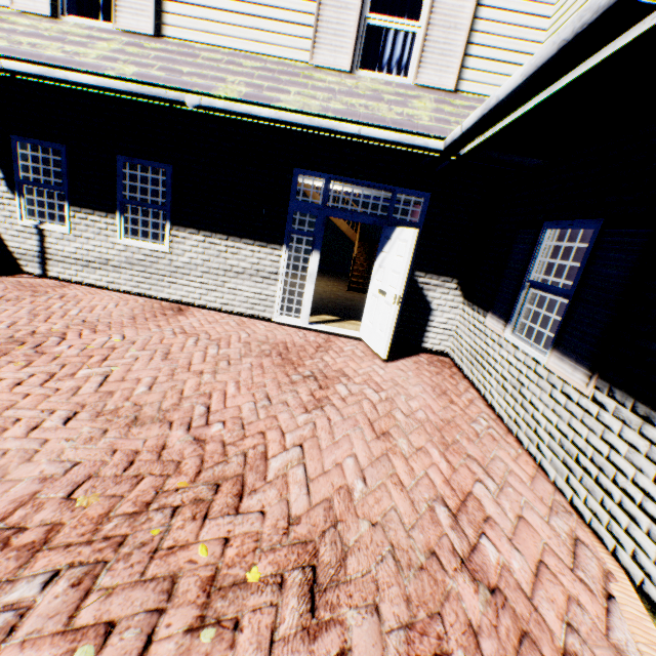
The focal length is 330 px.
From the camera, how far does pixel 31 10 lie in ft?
17.7

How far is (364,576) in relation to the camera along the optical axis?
2049 millimetres

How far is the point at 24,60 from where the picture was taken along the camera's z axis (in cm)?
463

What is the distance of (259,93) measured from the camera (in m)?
4.75

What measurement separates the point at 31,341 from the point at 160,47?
195 inches

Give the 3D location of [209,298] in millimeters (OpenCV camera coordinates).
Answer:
(-2439, -602, 6758)

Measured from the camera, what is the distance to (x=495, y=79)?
5.40m

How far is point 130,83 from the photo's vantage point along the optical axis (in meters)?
4.45

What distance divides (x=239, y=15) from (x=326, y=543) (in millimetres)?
7418

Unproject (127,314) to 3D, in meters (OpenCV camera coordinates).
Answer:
(-3.48, -0.24, 5.70)

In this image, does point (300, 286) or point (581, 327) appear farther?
point (300, 286)

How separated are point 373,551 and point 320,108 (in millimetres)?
5293

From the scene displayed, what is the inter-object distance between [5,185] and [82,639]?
27.0 ft

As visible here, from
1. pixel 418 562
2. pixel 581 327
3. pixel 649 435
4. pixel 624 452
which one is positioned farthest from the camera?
pixel 581 327

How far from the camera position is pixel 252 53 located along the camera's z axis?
550 cm

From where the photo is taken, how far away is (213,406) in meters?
3.51

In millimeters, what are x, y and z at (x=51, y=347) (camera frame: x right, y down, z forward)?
(-3385, 245, 4020)

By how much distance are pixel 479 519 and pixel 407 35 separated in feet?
23.9

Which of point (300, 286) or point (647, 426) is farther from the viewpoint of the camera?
point (300, 286)

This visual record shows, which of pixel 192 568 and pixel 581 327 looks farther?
pixel 581 327

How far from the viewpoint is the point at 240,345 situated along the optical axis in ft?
17.4

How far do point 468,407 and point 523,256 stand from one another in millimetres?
2254

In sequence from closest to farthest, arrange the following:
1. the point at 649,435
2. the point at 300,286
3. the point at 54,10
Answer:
the point at 649,435
the point at 54,10
the point at 300,286
